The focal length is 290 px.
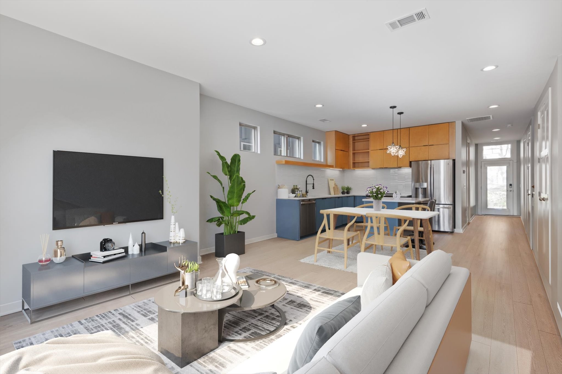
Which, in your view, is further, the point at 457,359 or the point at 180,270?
the point at 180,270

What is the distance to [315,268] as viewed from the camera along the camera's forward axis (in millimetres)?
4164

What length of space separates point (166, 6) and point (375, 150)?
6796mm

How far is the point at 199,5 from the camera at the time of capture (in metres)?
2.48

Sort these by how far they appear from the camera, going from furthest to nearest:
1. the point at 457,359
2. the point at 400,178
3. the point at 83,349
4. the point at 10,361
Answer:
1. the point at 400,178
2. the point at 457,359
3. the point at 83,349
4. the point at 10,361

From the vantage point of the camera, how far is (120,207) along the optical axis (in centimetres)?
344

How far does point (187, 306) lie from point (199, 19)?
2.47m

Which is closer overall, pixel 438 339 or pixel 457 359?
pixel 438 339

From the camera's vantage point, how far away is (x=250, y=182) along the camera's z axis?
5797mm

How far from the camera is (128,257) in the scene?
3.17 metres

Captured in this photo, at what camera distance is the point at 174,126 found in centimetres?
403

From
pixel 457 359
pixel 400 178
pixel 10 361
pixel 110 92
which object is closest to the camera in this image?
pixel 10 361

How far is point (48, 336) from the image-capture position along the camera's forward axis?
92.0 inches

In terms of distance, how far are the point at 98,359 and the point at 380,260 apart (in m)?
1.87

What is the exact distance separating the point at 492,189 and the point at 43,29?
1318cm

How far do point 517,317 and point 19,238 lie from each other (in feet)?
15.4

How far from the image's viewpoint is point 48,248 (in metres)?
2.91

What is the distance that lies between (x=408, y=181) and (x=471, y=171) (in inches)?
113

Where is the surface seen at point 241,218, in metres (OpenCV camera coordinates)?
(-0.77, 0.62, 5.69)

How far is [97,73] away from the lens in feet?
10.7

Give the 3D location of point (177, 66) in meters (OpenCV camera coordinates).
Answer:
(-1.33, -1.55, 3.73)

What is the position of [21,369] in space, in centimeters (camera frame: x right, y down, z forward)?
(-94, 67, 106)

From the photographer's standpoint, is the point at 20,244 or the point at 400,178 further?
the point at 400,178
